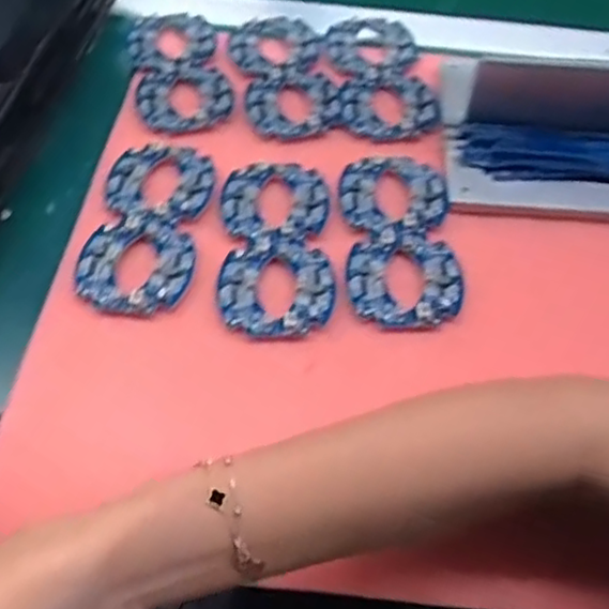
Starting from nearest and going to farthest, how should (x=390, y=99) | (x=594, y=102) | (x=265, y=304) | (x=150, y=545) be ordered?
(x=150, y=545)
(x=265, y=304)
(x=594, y=102)
(x=390, y=99)

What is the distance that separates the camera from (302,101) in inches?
19.74

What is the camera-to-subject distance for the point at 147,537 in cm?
25.9

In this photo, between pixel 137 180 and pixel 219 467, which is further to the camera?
pixel 137 180

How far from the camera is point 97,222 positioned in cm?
43.9

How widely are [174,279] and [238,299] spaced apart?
0.04 m

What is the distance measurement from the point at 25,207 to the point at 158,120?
0.10 meters

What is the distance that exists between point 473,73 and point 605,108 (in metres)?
0.08

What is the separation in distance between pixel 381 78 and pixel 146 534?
0.36 metres

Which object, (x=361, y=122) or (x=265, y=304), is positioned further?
(x=361, y=122)

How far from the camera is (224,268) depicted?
41.8cm

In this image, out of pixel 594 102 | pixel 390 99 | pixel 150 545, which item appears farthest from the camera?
pixel 390 99

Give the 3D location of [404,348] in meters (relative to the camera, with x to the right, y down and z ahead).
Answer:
(0.055, 0.024, 0.405)

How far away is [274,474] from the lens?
0.28 metres

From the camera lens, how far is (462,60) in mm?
522

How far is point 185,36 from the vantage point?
1.763ft

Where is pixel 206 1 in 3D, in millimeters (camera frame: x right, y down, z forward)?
(-80, -246, 591)

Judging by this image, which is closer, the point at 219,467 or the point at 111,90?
the point at 219,467

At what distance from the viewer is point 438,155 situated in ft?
1.55

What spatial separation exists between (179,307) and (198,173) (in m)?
0.10

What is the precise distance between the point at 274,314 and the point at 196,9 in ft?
1.05

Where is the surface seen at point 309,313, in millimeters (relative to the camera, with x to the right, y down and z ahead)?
(3, 5, 401)

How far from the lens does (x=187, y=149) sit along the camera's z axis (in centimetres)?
47.3
